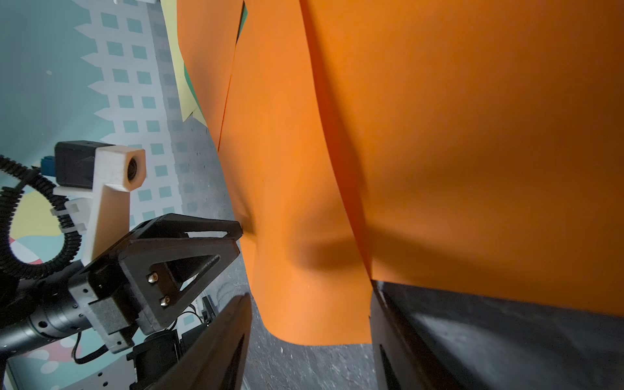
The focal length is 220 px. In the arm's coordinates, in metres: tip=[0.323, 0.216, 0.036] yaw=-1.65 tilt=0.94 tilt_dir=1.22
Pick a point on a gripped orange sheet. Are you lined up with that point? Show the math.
Gripped orange sheet: pixel (209, 19)
Going straight down, the gripper lands at: (342, 292)
Error right in the picture ≈ -0.170 m
Error up in the picture ≈ 0.163 m
Picture right, in the arm's axes = (cos(yaw), sin(yaw)) = (cos(-1.65), sin(-1.65)) = (-0.079, -0.997)
Picture up, in the arm's axes = (-sin(yaw), cos(yaw)) = (0.997, -0.079)
Move = error right × picture right + error up × picture up = -0.170 × (-0.079, -0.997) + 0.163 × (0.997, -0.079) = (0.176, 0.157) m
Target = tip + move = (0.323, 0.216) + (0.176, 0.157) = (0.499, 0.373) m
Distance to move = √(0.176² + 0.157²) = 0.236 m
Lined up (within 0.02 m)? 0.236 ≥ 0.02, so no
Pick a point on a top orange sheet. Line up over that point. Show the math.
Top orange sheet: pixel (460, 172)
Going straight down, the gripper lands at: (342, 292)
Error right in the picture ≈ 0.041 m
Error up in the picture ≈ 0.061 m
Picture right, in the arm's axes = (cos(yaw), sin(yaw)) = (cos(-1.65), sin(-1.65)) = (-0.079, -0.997)
Picture up, in the arm's axes = (-sin(yaw), cos(yaw)) = (0.997, -0.079)
Move = error right × picture right + error up × picture up = 0.041 × (-0.079, -0.997) + 0.061 × (0.997, -0.079) = (0.058, -0.046) m
Target = tip + move = (0.323, 0.216) + (0.058, -0.046) = (0.381, 0.170) m
Distance to move = √(0.058² + (-0.046)²) = 0.074 m
Lined up to begin with (within 0.02 m)? 0.074 ≥ 0.02, so no
